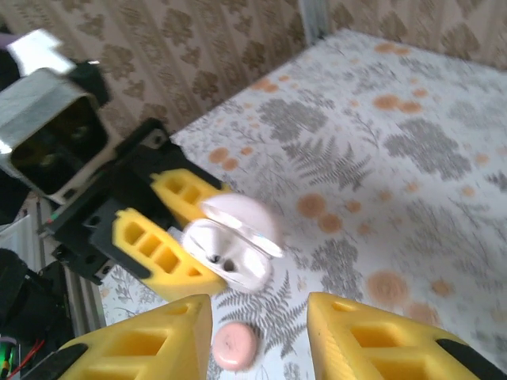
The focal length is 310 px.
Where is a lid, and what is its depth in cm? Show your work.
Pixel: (243, 214)
Edge pixels: (213, 197), (282, 239)
Size in the image = sqrt((282 - 213)^2 + (239 - 197)^2) = 81 px
Real size: about 3.9 cm
Depth = focal length * real size / size in the image = 310 * 3.9 / 81 = 14.9 cm
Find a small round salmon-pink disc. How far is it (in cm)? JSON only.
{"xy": [234, 343], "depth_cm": 32.7}
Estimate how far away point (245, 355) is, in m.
0.319
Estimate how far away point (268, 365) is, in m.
0.322
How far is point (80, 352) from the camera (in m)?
0.061
